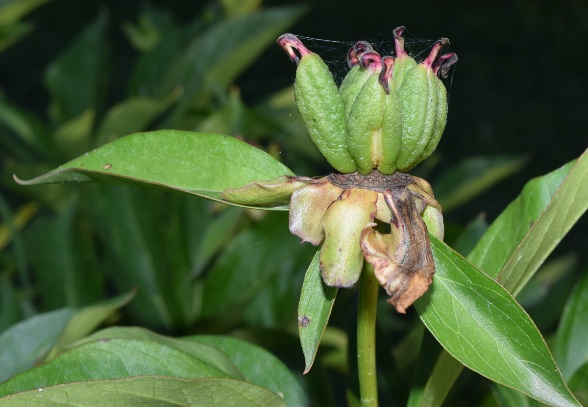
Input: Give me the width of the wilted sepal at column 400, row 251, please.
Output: 14 mm.
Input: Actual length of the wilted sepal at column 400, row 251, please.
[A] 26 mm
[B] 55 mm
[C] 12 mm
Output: A
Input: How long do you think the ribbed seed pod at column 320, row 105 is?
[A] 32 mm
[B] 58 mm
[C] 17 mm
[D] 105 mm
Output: A
